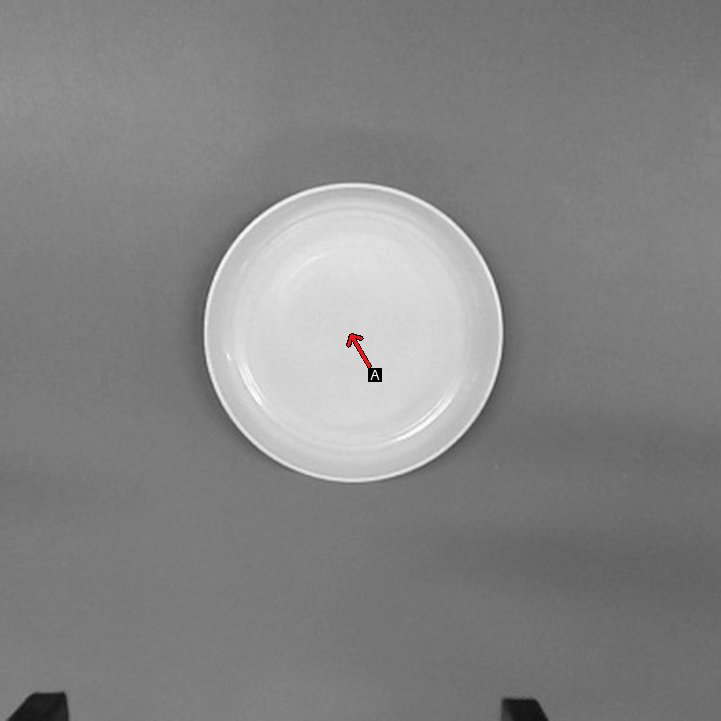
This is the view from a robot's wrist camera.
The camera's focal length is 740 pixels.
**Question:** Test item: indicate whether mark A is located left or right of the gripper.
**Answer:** right

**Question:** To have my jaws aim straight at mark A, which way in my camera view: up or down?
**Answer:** up

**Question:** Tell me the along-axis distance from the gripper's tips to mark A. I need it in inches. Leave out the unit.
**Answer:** 14.0

